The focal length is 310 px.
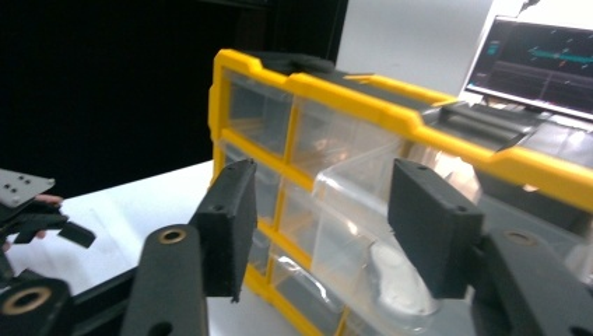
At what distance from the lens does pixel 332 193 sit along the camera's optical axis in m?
0.16

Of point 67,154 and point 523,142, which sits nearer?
point 523,142

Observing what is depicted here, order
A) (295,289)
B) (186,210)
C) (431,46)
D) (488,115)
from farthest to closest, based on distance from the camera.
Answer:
(431,46) → (186,210) → (295,289) → (488,115)

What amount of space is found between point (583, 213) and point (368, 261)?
121mm

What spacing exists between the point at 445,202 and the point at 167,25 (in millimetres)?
1381

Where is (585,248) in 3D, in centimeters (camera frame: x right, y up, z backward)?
(16.2, -4.5, -16.9)

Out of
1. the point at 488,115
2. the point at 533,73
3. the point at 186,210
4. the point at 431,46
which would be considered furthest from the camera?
the point at 431,46

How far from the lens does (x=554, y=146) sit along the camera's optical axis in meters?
0.20

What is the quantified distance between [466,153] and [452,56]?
4.982 ft

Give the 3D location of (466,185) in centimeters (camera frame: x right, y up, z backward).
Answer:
(11.9, -1.3, -21.1)

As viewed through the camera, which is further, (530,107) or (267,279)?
(530,107)

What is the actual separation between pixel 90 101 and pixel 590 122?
2024 millimetres

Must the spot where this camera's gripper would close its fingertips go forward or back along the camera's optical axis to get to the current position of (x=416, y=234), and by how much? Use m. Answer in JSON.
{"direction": "back", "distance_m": 0.024}

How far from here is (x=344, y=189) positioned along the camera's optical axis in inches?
6.11

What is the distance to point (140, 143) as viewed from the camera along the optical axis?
53.00 inches

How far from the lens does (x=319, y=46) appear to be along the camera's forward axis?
61.26 inches

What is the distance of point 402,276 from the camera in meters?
0.18

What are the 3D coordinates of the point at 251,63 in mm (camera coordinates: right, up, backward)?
(-49, 113, -330)

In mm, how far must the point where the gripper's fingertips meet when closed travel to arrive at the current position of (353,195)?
45

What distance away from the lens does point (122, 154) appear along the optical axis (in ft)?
4.32

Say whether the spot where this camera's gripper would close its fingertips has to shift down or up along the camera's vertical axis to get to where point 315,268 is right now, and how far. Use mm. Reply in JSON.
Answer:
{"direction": "down", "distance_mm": 61}

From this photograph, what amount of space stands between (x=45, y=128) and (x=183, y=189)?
82.1cm

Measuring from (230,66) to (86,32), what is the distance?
100.3cm

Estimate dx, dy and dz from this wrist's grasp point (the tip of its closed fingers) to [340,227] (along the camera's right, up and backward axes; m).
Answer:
(0.018, -0.030, -0.072)

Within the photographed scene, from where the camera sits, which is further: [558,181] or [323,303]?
[323,303]

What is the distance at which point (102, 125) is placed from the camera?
1.21 m

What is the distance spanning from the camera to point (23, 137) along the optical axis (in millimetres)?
1054
